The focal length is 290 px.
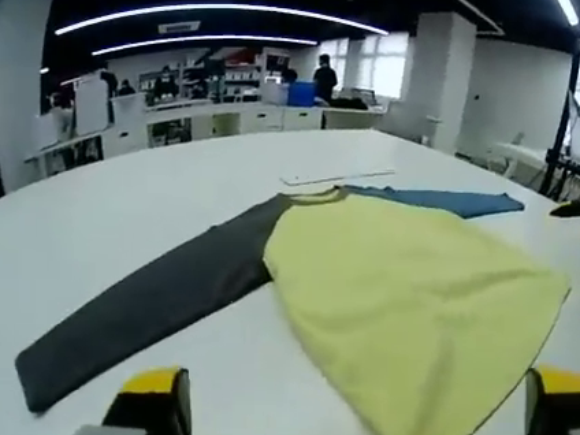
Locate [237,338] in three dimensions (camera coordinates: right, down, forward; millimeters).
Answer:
(-49, 101, 230)

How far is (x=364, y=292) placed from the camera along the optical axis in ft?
0.90

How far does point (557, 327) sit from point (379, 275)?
227 mm

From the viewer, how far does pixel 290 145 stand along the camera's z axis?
0.91m

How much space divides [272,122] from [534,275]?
2.40 m

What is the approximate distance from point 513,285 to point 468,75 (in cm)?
491.7

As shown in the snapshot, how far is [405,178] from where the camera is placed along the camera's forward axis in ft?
2.12

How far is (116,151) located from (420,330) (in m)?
2.29

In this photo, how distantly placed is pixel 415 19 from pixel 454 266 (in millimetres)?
5910

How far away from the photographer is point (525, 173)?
1.80 meters

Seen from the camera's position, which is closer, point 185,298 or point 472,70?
point 185,298

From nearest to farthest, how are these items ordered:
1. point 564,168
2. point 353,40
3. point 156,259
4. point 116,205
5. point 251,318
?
point 251,318
point 156,259
point 116,205
point 564,168
point 353,40

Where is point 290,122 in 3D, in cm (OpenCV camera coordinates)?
(-2.1, -85.5, 251.6)

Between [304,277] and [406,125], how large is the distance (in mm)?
2970

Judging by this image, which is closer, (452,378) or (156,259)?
(452,378)

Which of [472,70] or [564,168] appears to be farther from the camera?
[472,70]

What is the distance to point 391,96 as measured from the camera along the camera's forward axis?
5438mm

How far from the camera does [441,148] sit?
159.82 inches

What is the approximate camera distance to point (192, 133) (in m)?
4.61

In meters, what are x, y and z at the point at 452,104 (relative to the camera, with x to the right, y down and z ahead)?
(2.431, -1.883, 3.799)

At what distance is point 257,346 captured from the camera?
222mm

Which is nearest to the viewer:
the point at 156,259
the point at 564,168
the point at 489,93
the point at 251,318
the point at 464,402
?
the point at 464,402

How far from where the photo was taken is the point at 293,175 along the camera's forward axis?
24.61 inches
